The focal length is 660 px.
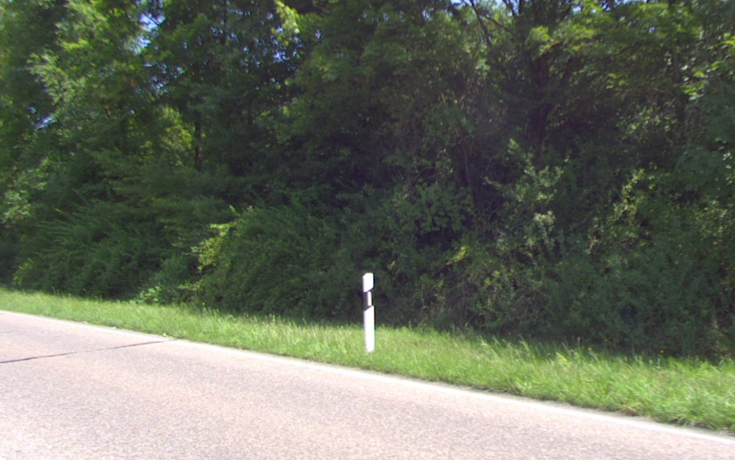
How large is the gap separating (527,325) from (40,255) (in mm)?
21894

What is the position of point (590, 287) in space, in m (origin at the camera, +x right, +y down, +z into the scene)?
(3.73, 0.93, 10.70)

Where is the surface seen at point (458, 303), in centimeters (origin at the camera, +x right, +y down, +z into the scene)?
(178, 139, 1273)

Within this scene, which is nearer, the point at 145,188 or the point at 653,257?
the point at 653,257

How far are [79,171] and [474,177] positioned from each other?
1692cm

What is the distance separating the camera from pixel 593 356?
33.3 ft

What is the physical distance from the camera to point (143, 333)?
12505mm

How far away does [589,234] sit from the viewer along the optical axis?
40.1 ft

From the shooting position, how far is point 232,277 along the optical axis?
1764 centimetres

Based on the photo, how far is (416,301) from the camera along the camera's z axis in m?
13.0

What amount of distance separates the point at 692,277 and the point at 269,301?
9.60m

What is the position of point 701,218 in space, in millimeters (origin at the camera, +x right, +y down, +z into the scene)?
(5892, -194, 11108)

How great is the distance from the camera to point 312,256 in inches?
628

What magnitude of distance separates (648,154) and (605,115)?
306 cm

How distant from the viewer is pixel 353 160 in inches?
795

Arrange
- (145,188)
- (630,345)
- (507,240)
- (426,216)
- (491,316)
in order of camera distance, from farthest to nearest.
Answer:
1. (145,188)
2. (507,240)
3. (426,216)
4. (491,316)
5. (630,345)

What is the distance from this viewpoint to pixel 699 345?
360 inches

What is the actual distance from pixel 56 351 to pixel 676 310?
960 centimetres

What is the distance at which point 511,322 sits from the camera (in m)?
11.5

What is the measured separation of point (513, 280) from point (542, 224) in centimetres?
116

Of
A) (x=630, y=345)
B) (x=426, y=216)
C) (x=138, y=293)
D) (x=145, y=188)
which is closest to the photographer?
(x=630, y=345)

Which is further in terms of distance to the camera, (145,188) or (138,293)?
(145,188)

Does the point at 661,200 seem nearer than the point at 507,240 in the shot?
Yes
